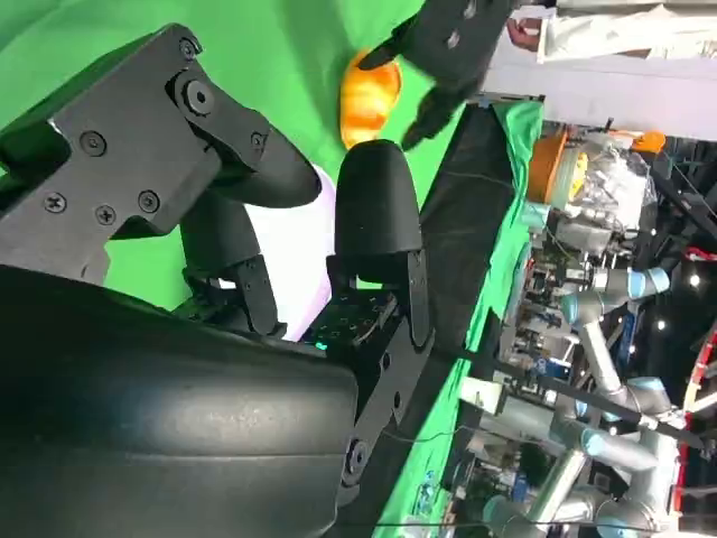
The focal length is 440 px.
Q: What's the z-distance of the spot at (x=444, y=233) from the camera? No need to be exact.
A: 0.92m
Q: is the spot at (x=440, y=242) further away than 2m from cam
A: no
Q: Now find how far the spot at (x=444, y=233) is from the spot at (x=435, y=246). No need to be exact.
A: 0.03m
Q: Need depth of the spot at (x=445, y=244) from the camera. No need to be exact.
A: 0.93m
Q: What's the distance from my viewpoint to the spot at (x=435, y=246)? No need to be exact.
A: 0.93m
